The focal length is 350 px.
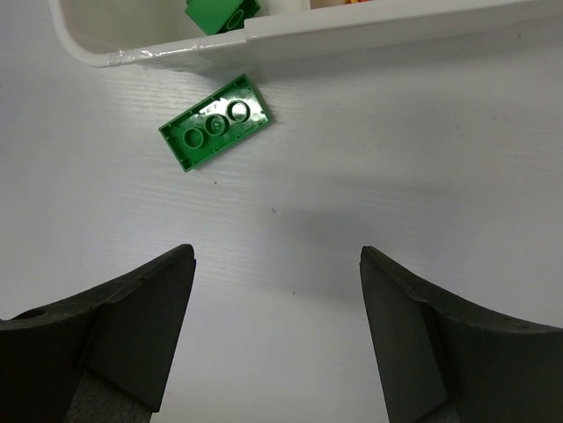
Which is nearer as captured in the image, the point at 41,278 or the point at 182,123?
the point at 182,123

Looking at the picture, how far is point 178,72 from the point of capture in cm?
21.4

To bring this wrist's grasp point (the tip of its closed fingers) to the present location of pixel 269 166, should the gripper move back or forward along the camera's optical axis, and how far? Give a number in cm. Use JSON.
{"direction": "forward", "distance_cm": 7.7}

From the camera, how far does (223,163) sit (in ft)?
0.74

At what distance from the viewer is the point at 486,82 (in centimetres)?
20.4

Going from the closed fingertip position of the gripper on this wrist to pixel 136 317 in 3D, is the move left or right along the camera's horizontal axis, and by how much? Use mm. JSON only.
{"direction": "left", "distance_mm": 36}

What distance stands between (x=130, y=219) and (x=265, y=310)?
0.12 metres

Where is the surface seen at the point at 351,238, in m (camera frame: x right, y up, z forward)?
(0.042, -0.020, 0.234)

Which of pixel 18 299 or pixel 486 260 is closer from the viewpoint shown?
pixel 486 260

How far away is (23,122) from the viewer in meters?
0.23

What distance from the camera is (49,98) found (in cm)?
22.4

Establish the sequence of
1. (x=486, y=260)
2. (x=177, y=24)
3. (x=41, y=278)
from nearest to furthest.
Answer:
(x=177, y=24)
(x=486, y=260)
(x=41, y=278)

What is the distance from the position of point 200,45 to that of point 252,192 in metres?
0.12

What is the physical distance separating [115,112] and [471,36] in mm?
224

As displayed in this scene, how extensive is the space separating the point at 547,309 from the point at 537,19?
186 millimetres

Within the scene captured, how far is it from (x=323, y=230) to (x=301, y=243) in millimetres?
18

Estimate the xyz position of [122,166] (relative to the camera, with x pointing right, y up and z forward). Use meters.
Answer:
(-0.113, 0.028, 0.232)

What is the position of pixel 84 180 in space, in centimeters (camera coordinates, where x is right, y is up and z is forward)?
(-14.1, 2.0, 23.6)

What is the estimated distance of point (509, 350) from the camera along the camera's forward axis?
4.8 cm

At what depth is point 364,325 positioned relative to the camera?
0.818ft

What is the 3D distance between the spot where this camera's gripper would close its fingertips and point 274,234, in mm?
88

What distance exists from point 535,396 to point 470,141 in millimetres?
195

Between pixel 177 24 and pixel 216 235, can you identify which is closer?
pixel 177 24

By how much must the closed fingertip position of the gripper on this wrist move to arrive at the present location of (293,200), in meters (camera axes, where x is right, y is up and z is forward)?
(0.009, 0.025, 0.081)

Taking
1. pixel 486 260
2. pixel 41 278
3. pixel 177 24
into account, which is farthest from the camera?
pixel 41 278

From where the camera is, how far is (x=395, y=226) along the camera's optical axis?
23.0 cm

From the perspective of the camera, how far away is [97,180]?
0.24 metres
